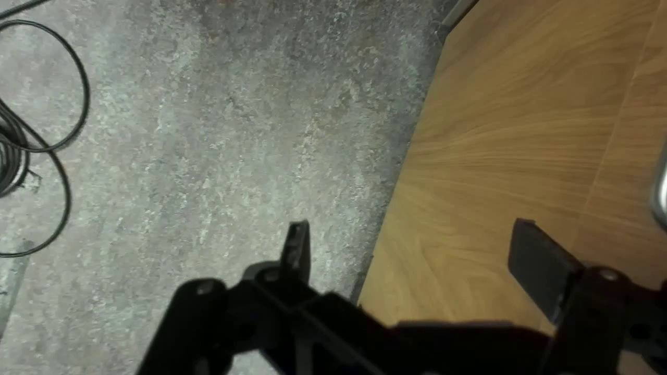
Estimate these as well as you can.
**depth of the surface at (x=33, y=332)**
929mm

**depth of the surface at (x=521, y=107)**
339mm

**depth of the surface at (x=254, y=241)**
901mm

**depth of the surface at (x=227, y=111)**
879mm

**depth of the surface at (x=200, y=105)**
879mm

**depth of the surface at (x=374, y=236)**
895mm

